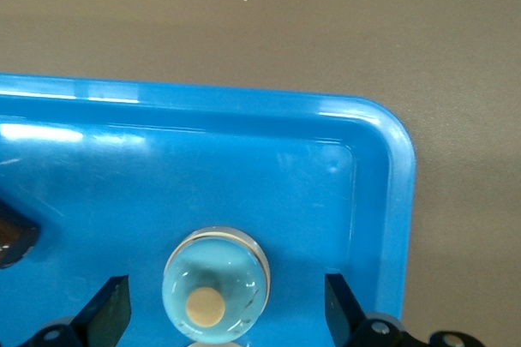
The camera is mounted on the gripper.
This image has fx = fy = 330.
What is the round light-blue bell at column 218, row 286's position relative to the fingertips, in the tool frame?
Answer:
left: 0.5 centimeters / down: 0.7 centimeters / forward: 0.7 centimeters
